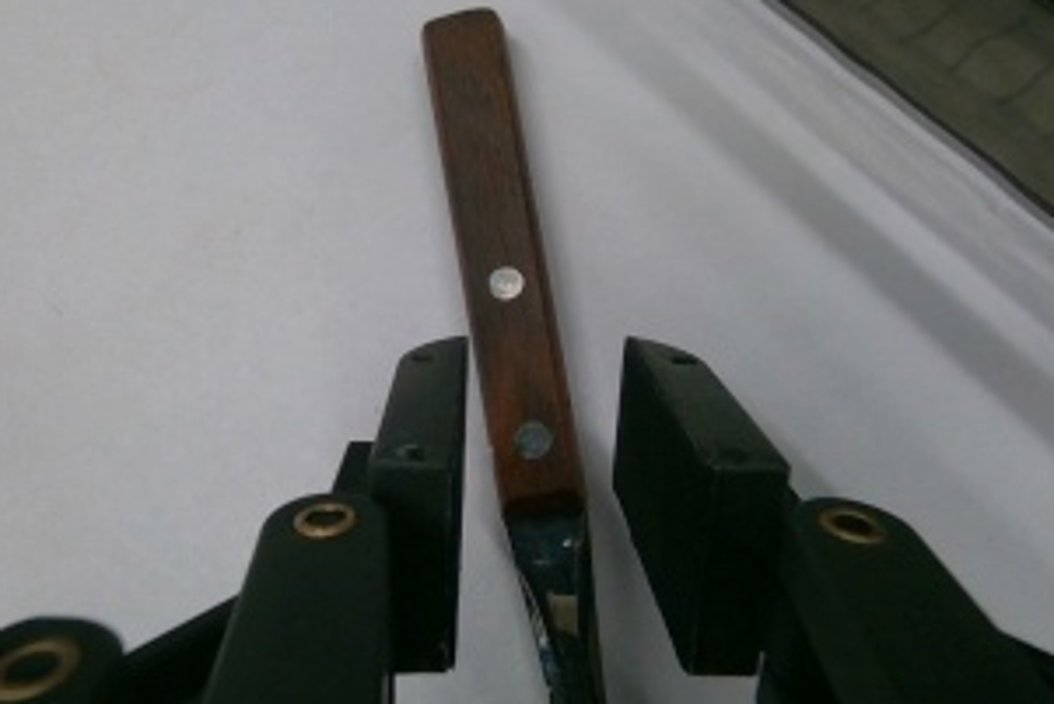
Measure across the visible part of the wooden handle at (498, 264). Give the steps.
Actual span ≈ 1.1 cm
Edge pixels: (464, 270), (540, 257)
Span in the image = √((540 - 464)² + (270 - 257)²) = 77 px
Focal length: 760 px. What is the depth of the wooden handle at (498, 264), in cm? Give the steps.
Depth = focal length · actual span / span in the image = 760 · 1.1 / 77 = 10.9 cm
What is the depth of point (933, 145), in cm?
13.6
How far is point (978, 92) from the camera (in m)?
0.125
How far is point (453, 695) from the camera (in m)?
0.112
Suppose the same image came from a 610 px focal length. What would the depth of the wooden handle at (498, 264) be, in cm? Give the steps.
Depth = focal length · actual span / span in the image = 610 · 1.1 / 77 = 8.7 cm
